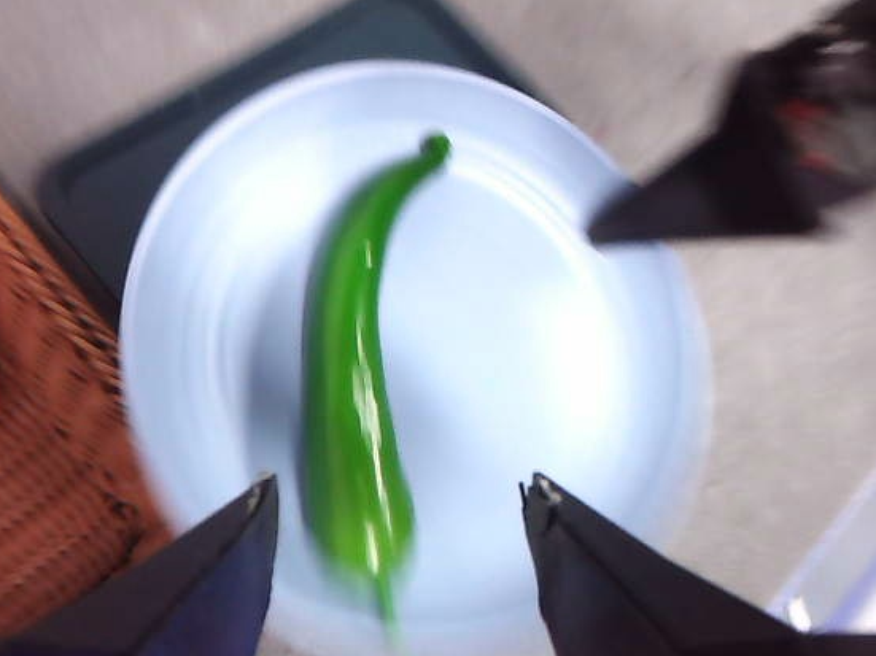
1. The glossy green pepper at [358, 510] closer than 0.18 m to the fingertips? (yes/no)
Yes.
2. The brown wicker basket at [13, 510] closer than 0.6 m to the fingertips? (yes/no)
Yes.
